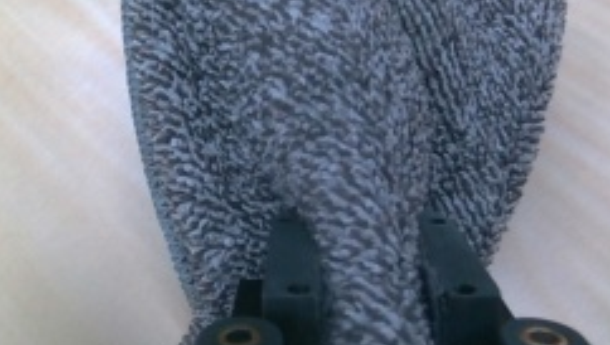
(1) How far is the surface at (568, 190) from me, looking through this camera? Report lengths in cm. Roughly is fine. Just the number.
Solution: 15
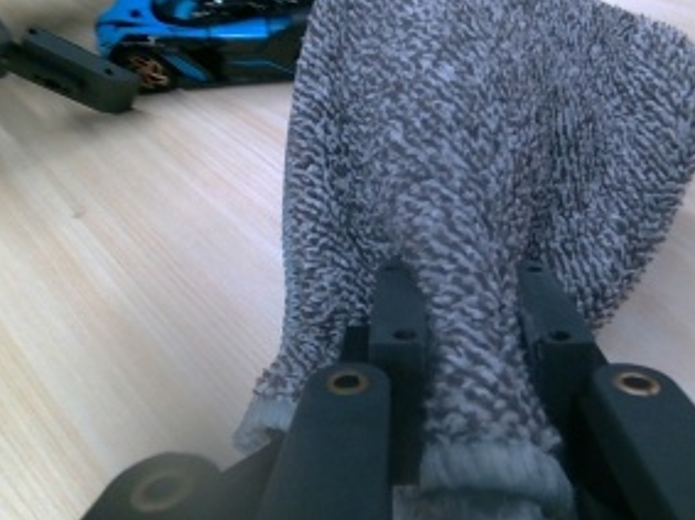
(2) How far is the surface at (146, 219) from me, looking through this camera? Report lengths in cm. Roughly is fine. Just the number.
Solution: 21
